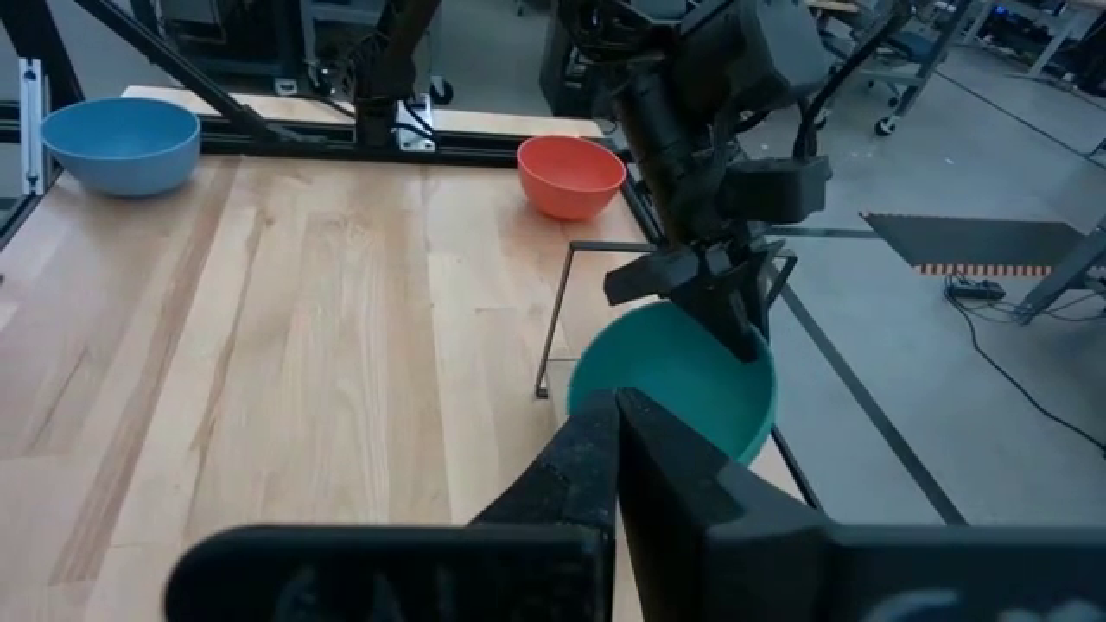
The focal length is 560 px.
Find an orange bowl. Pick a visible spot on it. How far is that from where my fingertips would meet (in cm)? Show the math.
Where the fingertips would meet: pixel (609, 408), depth ≈ 10.9 cm
Orange bowl: pixel (571, 171), depth ≈ 80.2 cm
Ahead = object depth - fingertip depth = 80.2 - 10.9 = 69.3 cm
Right of the fingertips ≈ 1.2 cm
Down from the fingertips ≈ -22.3 cm
Straight-line distance = √(ahead² + right² + down²) = √(69.3² + 1.2² + (-22.3)²) = 72.8 cm
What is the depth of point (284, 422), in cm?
46.8
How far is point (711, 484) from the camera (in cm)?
6.6
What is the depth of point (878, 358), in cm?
198.7
